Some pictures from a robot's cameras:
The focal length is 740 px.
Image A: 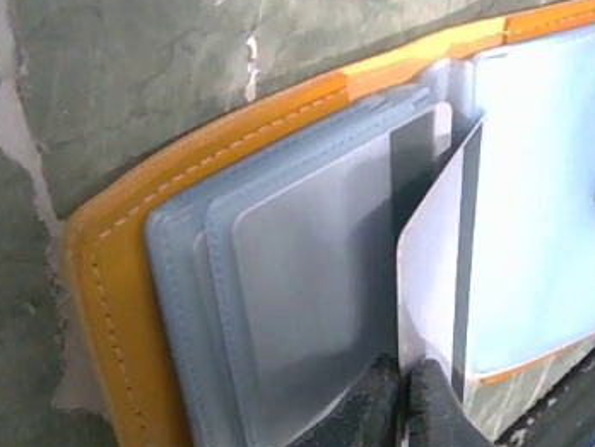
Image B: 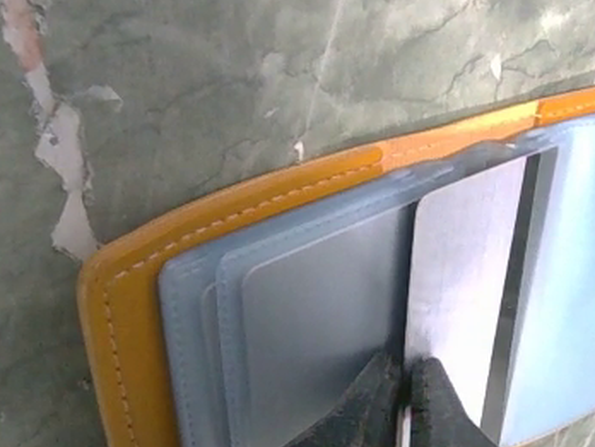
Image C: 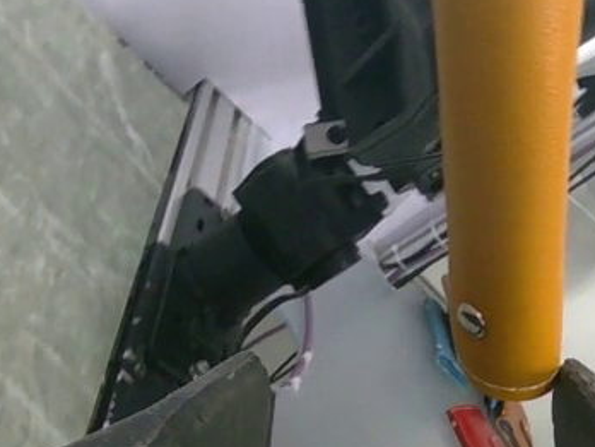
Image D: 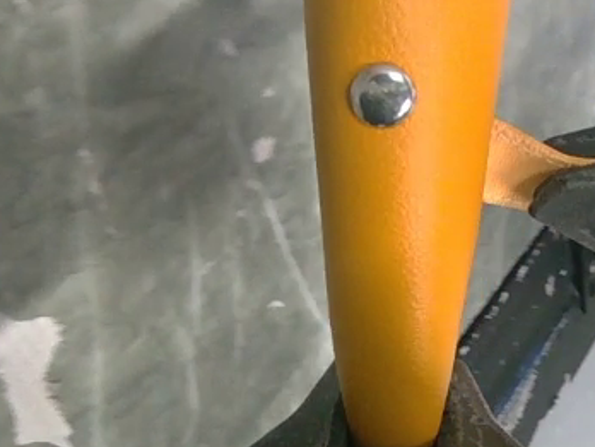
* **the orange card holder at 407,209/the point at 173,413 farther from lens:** the point at 173,413
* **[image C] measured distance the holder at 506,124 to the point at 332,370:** 22.3 inches
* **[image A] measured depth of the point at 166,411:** 4.9 inches
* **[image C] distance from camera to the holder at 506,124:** 4.1 inches
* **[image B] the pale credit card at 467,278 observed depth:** 6.1 inches
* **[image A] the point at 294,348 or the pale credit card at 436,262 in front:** the point at 294,348
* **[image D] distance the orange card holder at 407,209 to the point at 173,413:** 5.4 inches
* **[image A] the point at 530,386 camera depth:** 9.8 inches
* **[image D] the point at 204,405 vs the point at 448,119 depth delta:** 5.1 inches
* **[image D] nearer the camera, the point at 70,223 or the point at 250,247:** the point at 70,223
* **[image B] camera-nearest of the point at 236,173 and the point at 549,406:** the point at 236,173
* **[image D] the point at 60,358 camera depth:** 6.9 inches
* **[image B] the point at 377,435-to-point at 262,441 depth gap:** 1.6 inches
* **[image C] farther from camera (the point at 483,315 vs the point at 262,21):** the point at 262,21
